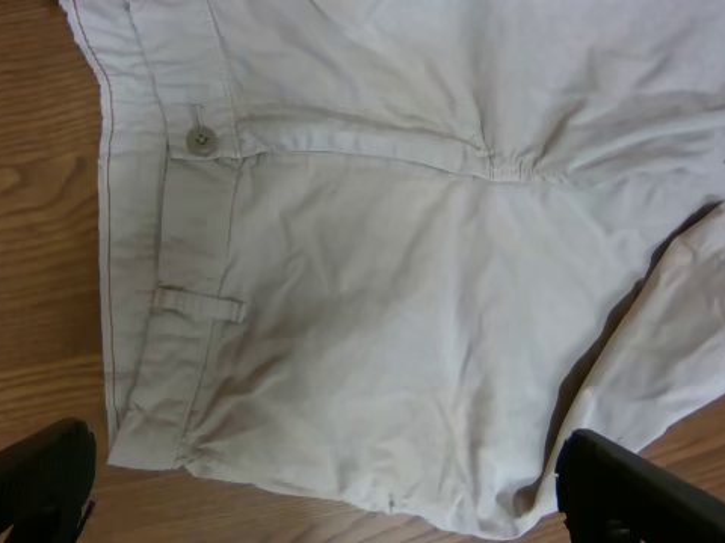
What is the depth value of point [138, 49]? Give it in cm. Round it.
27 centimeters
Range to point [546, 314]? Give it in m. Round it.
0.35 meters
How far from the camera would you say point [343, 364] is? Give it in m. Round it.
0.33 meters
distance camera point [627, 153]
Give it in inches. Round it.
13 inches
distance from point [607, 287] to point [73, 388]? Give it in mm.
368 millimeters
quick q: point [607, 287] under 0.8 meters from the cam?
yes
